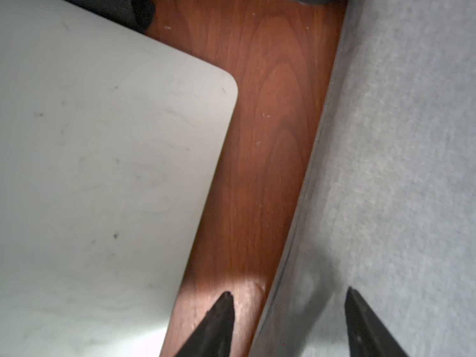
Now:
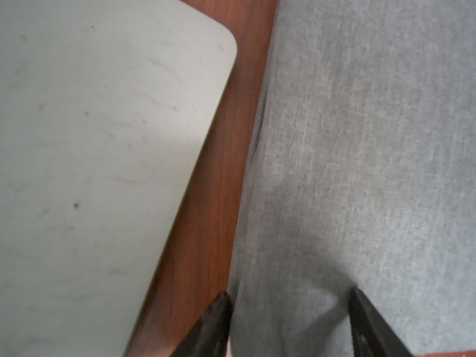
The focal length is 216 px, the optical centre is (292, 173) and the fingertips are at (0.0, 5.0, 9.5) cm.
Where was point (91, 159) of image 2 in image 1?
[124, 197]
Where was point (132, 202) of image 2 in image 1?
[159, 229]
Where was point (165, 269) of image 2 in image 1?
[188, 278]
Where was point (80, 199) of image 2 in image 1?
[118, 230]
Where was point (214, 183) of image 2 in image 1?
[225, 204]
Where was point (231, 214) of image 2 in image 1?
[240, 232]
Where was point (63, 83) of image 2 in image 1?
[97, 138]
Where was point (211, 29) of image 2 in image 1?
[214, 74]
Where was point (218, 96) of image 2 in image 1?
[224, 133]
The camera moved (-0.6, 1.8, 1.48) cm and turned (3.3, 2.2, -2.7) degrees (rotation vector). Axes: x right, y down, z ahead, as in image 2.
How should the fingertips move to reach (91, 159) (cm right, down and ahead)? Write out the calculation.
In image 1: (124, 197)
Lens distortion: small
Without the rotation = (124, 197) rotated by (-3.3, -2.2, 2.7) degrees = (108, 202)
Disparity in y = 202 − 159 = 43 px
Pixels from centre = 202 − 173 = 29 px
Depth = (focal length × move down − pixels from centre × move ahead) ÷ disparity = (216 × 1.8 − 29 × 1.48) ÷ 43 = (388.8 − 42.92) ÷ 43 = 345.88 ÷ 43 = 8.0 cm
Right of the camera = (x − centre x) × depth ÷ focal length = (91 − 292) × 8.0 ÷ 216 = -7.4 cm
Down from the camera = (y − centre y) × depth ÷ focal length = (159 − 173) × 8.0 ÷ 216 = -0.5 cm
From the fingertips = (right, down, depth) − fingertips = (-7.4, -0.5, 8.0) − (0.0, 5.0, 9.5) = (-7.4, -5.5, -1.5) cm
Between the fingers? no
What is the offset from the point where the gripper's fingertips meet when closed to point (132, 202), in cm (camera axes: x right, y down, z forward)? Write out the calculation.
In image 1: (159, 229)
Lens distortion: small
Without the rotation = (159, 229) rotated by (-3.3, -2.2, 2.7) degrees = (142, 237)
Disparity in y = 237 − 202 = 35 px
Pixels from centre = 237 − 173 = 64 px
Depth = (focal length × move down − pixels from centre × move ahead) ÷ disparity = (216 × 1.8 − 64 × 1.48) ÷ 35 = (388.8 − 94.72) ÷ 35 = 294.08 ÷ 35 = 8.4 cm
Right of the camera = (x − centre x) × depth ÷ focal length = (132 − 292) × 8.4 ÷ 216 = -6.2 cm
Down from the camera = (y − centre y) × depth ÷ focal length = (202 − 173) × 8.4 ÷ 216 = 1.1 cm
From the fingertips = (right, down, depth) − fingertips = (-6.2, 1.1, 8.4) − (0.0, 5.0, 9.5) = (-6.2, -3.9, -1.1) cm
Between the fingers? no
